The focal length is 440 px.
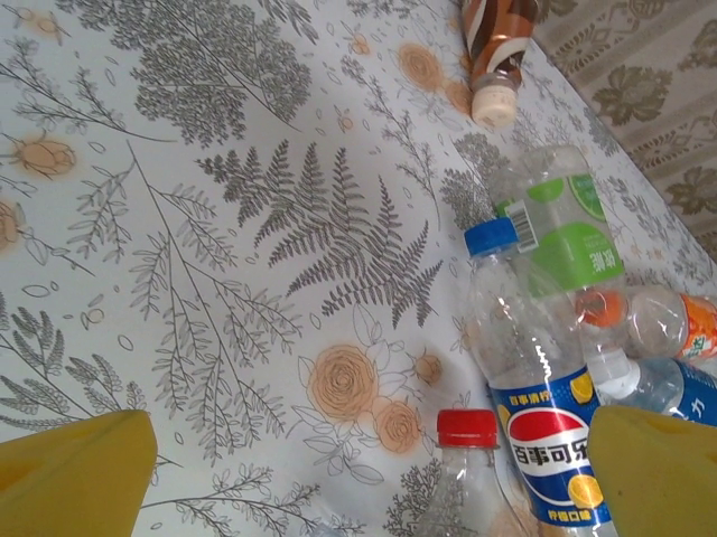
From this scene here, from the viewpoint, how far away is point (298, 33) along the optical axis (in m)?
0.276

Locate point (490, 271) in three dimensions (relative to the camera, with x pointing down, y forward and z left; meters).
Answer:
(0.001, 0.256, -0.075)

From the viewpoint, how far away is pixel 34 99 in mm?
193

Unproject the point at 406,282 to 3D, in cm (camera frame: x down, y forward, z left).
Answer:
(0.8, 26.9, -2.7)

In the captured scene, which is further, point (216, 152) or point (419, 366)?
point (419, 366)

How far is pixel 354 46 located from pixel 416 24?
7.1 cm

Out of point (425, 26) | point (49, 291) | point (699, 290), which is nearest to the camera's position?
point (49, 291)

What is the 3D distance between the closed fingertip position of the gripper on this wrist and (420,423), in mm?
168

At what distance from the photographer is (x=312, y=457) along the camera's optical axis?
8.43 inches

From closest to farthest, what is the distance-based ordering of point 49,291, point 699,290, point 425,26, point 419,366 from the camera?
point 49,291, point 419,366, point 425,26, point 699,290

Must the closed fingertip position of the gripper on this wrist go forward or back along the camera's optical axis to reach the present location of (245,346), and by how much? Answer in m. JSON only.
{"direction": "forward", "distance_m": 0.118}

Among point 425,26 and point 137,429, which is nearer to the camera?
point 137,429

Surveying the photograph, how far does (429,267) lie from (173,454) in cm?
17.6

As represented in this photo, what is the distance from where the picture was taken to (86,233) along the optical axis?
0.623 feet

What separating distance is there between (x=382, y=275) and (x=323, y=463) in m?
0.108

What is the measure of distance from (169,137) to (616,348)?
0.298 m

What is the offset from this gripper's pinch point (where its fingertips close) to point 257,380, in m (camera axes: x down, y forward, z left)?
(0.020, 0.117, 0.053)

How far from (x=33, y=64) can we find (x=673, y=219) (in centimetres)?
56.0

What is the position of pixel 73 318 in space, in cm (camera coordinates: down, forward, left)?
(2.0, 18.0, 12.0)

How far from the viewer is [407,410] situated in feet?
0.811

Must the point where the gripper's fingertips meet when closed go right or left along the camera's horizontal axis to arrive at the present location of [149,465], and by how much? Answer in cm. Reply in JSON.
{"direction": "left", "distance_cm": 4.8}

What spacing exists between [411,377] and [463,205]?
130 mm

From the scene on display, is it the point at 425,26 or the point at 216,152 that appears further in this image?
the point at 425,26

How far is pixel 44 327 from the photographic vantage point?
0.174 metres

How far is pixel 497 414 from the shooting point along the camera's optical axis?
278 mm

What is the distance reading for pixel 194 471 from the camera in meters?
0.187

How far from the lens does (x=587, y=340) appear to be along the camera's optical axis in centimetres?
29.2
